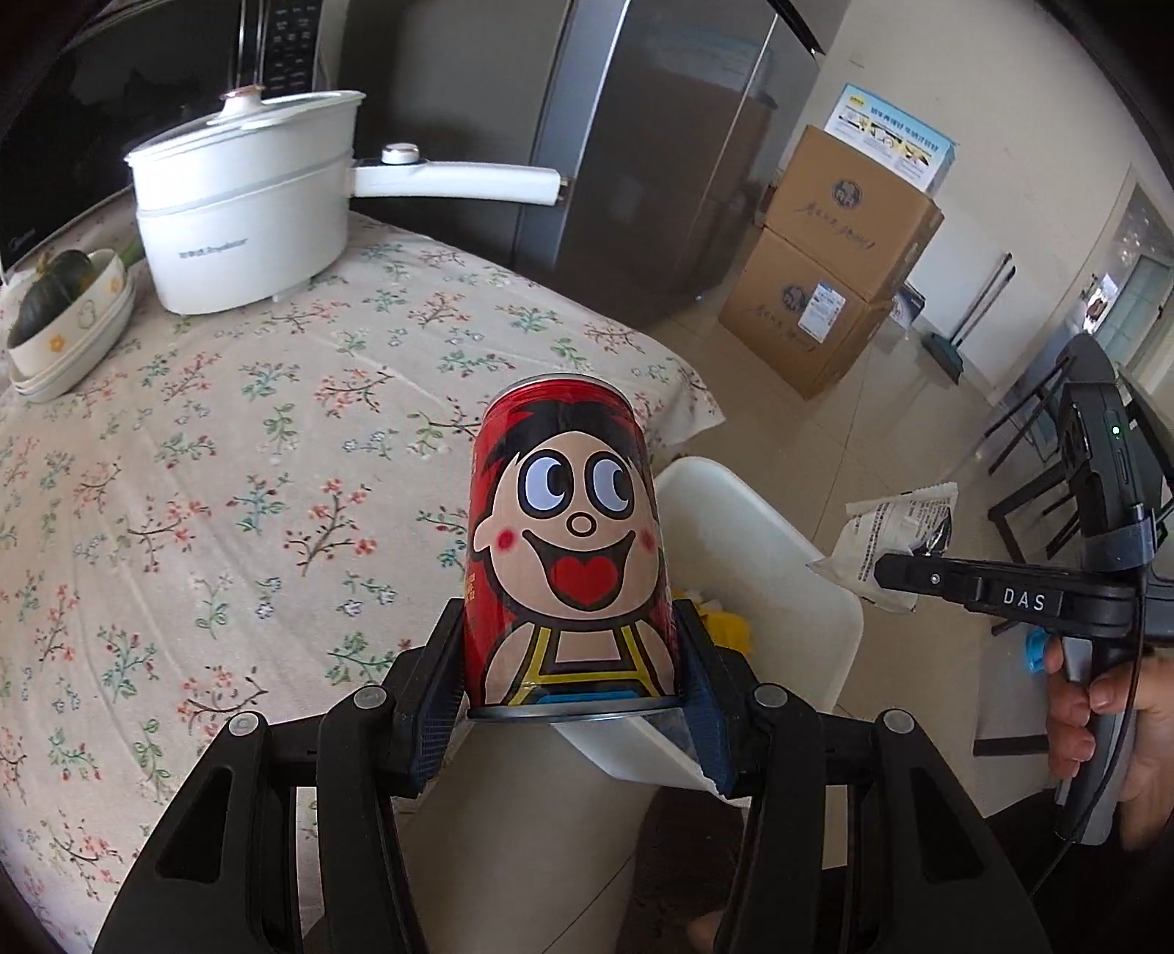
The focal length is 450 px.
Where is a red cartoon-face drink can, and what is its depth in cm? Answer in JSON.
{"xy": [565, 551], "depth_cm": 9.5}
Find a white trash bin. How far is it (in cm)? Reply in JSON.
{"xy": [763, 579], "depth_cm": 39.5}
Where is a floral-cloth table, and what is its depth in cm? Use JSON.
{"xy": [219, 478], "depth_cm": 21.1}
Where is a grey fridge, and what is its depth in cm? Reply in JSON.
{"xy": [646, 147], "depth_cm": 46.9}
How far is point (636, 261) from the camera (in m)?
0.679
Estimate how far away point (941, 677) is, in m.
0.640
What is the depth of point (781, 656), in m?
0.388
